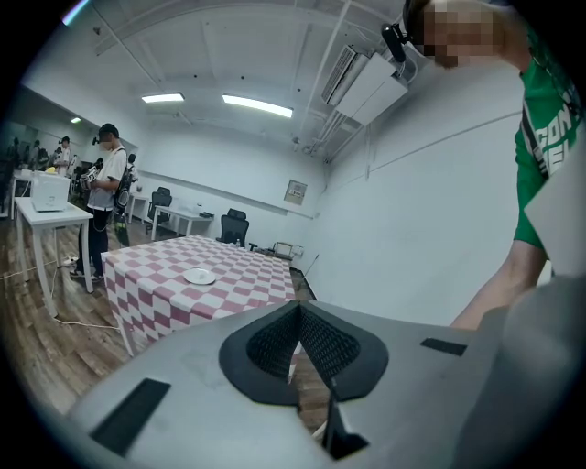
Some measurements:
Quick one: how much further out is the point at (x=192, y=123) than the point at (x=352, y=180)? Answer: approx. 0.42 m
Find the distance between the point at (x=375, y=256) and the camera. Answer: approx. 1.23 m
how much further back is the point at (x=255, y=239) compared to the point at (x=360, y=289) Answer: approx. 1.96 m
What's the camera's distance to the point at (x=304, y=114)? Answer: approx. 1.85 m
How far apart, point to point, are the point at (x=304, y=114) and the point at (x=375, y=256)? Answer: approx. 2.36 m
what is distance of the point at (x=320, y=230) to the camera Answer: approx. 2.90 m
